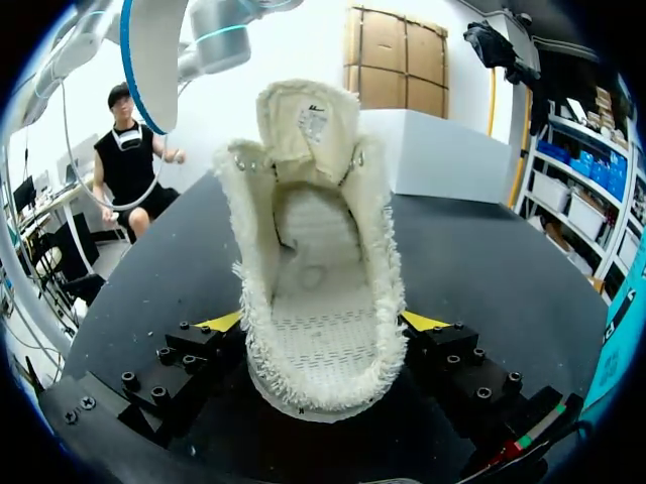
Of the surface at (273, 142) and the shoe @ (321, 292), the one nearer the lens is the shoe @ (321, 292).
